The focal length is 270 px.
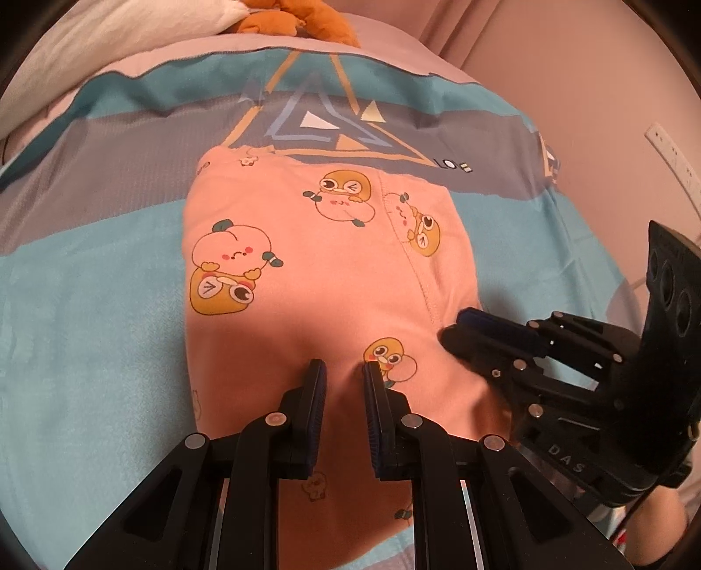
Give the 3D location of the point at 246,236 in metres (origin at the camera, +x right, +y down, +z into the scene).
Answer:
(-0.050, -0.032, 0.123)

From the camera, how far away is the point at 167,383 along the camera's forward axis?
104 millimetres

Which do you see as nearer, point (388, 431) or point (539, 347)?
point (388, 431)

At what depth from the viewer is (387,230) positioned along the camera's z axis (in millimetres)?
156

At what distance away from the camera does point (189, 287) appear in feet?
0.352

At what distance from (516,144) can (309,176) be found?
0.409 meters

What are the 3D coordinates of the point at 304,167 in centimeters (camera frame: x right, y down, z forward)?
(-2.9, -8.6, 15.8)

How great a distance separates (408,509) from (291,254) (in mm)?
134

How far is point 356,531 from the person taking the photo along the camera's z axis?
3.34 inches

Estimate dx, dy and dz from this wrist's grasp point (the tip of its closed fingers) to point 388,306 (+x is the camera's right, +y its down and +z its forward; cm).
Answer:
(2.0, -3.2, 0.6)

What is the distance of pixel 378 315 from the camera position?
13.2 centimetres

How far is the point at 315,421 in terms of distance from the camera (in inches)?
3.17

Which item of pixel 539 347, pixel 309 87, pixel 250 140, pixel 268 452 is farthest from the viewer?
pixel 309 87

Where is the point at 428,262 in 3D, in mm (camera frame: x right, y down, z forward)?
(48, -23, 160)

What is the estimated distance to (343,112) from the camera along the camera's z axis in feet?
0.887

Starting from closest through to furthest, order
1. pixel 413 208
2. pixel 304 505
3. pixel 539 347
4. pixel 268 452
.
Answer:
pixel 268 452
pixel 304 505
pixel 539 347
pixel 413 208

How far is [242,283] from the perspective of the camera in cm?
11.4

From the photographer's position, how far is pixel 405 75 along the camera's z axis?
24.1 cm

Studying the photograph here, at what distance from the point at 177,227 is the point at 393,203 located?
141 millimetres

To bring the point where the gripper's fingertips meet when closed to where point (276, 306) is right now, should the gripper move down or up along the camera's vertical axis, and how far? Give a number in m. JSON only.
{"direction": "up", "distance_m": 0.032}

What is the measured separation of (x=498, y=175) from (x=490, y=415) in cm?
34.2

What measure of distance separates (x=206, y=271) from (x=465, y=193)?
27.1 cm

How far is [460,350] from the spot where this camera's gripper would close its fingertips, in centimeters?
6.1

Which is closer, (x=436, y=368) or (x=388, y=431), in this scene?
(x=388, y=431)

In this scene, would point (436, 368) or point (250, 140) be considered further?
point (250, 140)

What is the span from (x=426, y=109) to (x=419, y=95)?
1.11 inches

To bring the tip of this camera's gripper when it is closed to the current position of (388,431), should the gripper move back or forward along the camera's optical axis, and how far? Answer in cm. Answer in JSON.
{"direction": "back", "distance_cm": 5.6}
